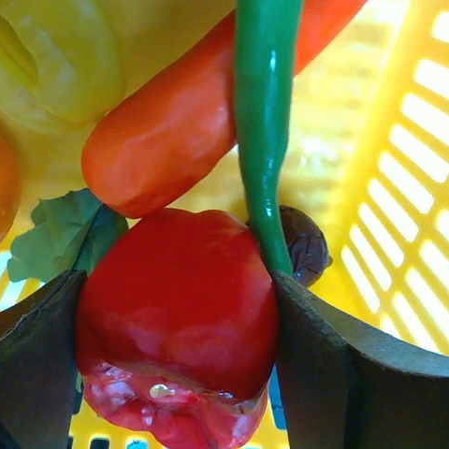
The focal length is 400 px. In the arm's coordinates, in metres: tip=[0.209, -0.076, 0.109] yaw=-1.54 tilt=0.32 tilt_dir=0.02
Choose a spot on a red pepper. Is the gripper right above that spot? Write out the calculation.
Red pepper: pixel (178, 327)
Going straight down, the gripper lands at: (177, 281)
Gap right in the image ≈ 0.001 m
Gap up in the image ≈ 0.018 m, after correcting for the viewing angle (in raw pixels, the point is below the landing spot)
Image right, in the arm's axes = (cos(yaw), sin(yaw)) = (cos(-1.54), sin(-1.54)) = (0.031, -1.000)
Image up, in the arm's axes = (-sin(yaw), cos(yaw)) = (1.000, 0.031)
Move = gap right * image right + gap up * image up = 0.001 * (0.031, -1.000) + 0.018 * (1.000, 0.031) = (0.018, 0.000) m
Goal = tip + move = (0.209, -0.076) + (0.018, 0.000) = (0.227, -0.076) m
Length of the move = sqrt(0.018^2 + 0.000^2) = 0.018 m
Lined up (within 0.02 m)? 0.018 < 0.02, so yes
